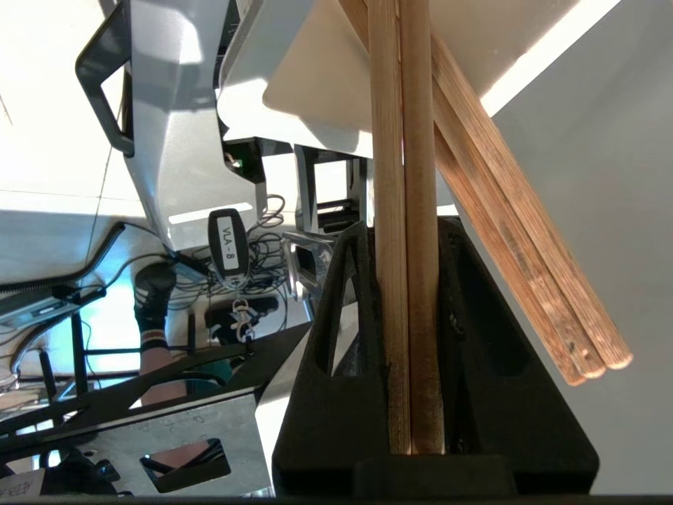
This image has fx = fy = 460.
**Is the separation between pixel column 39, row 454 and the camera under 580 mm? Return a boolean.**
True

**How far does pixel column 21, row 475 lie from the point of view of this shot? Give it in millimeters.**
275 mm

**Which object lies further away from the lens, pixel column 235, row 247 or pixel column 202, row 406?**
Pixel column 235, row 247

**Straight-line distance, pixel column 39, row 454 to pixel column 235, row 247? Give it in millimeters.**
170 mm

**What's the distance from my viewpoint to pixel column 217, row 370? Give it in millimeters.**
303 mm

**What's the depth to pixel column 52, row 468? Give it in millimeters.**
278 mm

